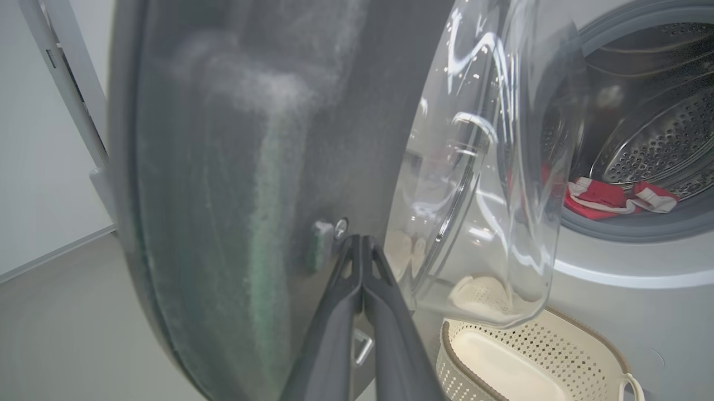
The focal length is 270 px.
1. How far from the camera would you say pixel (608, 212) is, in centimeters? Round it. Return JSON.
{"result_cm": 42}
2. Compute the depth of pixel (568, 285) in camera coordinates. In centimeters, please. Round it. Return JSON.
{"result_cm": 45}
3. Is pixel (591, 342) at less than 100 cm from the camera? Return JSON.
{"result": true}
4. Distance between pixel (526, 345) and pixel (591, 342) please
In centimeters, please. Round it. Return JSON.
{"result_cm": 11}
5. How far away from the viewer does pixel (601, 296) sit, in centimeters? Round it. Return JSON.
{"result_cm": 43}
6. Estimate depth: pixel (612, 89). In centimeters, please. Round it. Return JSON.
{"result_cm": 54}
